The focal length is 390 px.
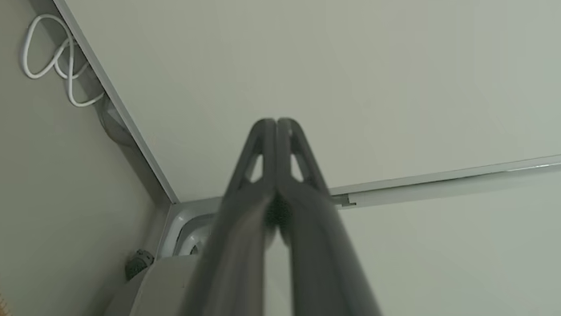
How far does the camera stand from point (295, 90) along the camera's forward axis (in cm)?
76.1

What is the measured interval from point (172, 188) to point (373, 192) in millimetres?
483

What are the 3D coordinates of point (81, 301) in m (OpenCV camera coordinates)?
(-0.360, 0.259, 0.745)

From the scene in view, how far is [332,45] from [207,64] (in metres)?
0.24

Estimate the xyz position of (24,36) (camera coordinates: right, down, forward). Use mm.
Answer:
(-458, -215, 671)

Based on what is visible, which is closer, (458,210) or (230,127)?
(230,127)

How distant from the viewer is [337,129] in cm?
82.0

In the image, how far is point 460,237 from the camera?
3.277 ft

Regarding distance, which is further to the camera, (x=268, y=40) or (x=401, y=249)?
(x=401, y=249)

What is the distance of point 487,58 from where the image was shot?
0.69 meters

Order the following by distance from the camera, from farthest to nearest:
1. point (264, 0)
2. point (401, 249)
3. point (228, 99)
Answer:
1. point (401, 249)
2. point (228, 99)
3. point (264, 0)

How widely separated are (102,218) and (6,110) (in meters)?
0.30

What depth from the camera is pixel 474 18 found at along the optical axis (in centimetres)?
64.2

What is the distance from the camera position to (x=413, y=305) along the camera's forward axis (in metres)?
1.21

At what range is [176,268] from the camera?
0.75 meters

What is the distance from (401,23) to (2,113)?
0.68 m

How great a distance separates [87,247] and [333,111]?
54.7cm

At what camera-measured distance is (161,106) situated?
0.81 meters

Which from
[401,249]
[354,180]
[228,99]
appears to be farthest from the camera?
[401,249]

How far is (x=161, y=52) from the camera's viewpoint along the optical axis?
723 mm

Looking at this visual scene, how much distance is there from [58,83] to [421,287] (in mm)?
1051

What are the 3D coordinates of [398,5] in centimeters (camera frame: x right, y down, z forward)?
(20.3, -26.0, 63.5)

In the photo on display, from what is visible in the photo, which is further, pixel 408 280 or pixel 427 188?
pixel 408 280
